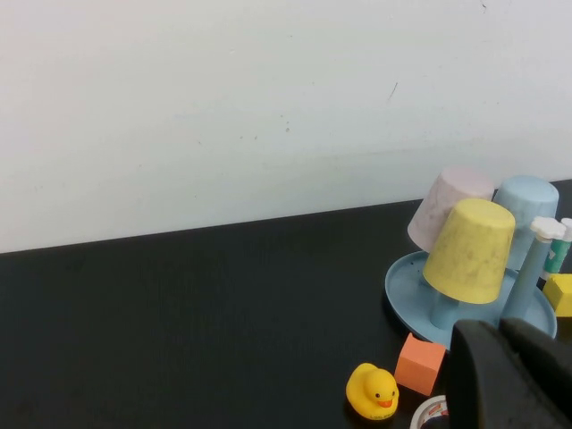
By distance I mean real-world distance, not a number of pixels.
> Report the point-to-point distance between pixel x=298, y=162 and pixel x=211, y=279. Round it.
About 8 inches.
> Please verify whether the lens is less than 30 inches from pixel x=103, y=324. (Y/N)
Y.
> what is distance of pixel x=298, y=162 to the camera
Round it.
About 29 inches.
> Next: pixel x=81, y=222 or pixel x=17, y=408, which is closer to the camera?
Pixel x=17, y=408.
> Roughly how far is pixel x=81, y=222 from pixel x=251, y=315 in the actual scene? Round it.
About 9 inches.
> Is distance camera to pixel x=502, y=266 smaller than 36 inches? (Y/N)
Y.
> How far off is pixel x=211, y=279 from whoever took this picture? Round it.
About 24 inches.
